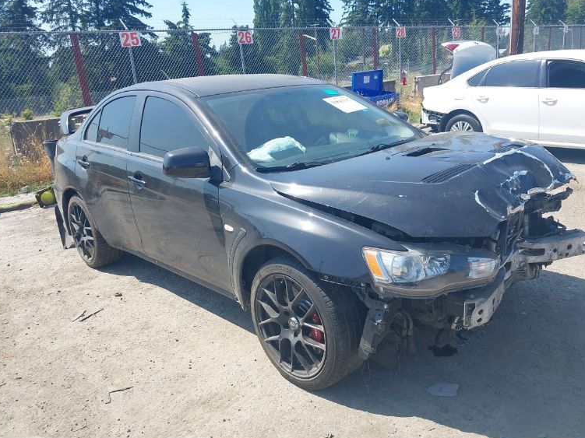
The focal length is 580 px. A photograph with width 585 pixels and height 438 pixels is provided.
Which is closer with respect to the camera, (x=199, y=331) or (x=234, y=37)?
(x=199, y=331)

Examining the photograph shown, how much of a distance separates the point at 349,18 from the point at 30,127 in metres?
57.2

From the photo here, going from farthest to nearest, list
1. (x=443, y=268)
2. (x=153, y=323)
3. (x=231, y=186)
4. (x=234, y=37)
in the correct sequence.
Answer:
(x=234, y=37) > (x=153, y=323) > (x=231, y=186) > (x=443, y=268)

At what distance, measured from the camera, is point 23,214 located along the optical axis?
8.23 meters

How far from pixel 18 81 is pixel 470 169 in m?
18.1

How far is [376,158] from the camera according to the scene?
3.78 m

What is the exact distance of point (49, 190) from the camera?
8.06 meters

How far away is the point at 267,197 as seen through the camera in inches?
138

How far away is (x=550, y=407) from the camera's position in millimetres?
3104

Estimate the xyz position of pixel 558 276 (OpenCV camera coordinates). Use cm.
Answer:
(215, 47, 467)

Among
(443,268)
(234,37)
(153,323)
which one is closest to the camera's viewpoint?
(443,268)

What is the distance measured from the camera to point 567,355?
3.57 meters

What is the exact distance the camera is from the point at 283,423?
126 inches

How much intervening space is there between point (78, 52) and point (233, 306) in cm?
886

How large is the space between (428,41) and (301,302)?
21.2 metres

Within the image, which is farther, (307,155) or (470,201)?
(307,155)

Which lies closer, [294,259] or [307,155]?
[294,259]

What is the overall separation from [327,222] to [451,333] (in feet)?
3.22

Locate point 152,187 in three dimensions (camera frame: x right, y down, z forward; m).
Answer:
(-1.05, -0.23, 4.36)

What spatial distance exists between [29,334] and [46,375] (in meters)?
0.74

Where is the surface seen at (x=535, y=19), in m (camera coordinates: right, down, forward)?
(31.99, -26.35, 75.53)

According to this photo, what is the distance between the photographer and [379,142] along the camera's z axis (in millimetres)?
4256

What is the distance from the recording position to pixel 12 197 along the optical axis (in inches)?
358
